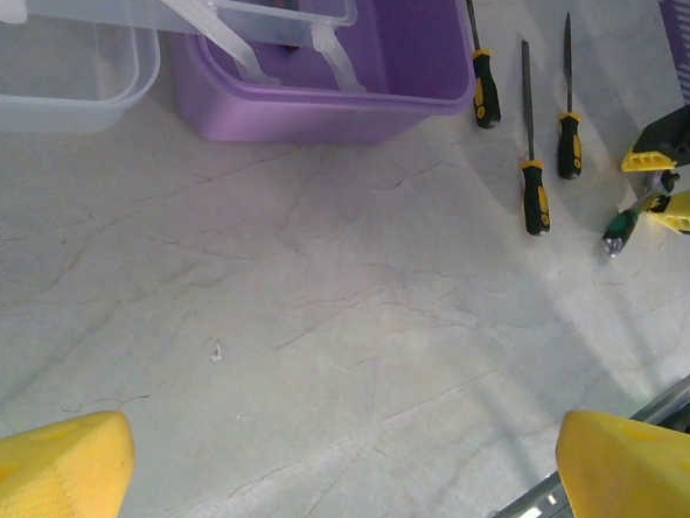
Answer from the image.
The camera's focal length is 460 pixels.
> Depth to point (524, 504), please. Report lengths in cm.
32.5 cm
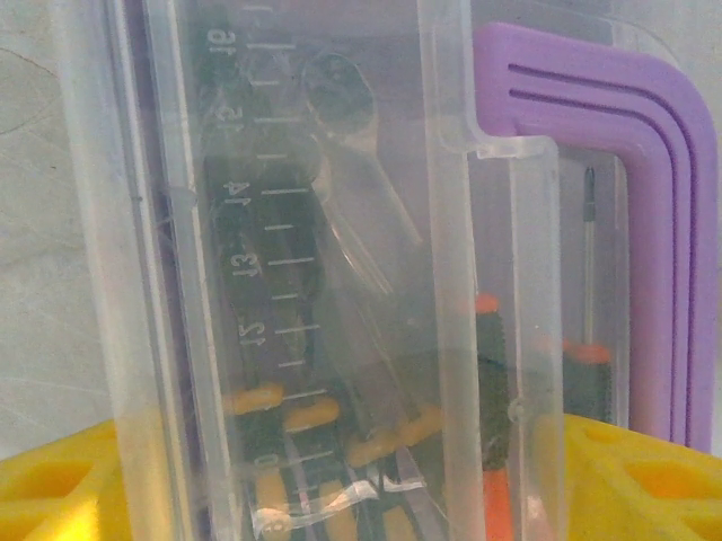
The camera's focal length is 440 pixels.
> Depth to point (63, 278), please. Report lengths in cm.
16.2 cm
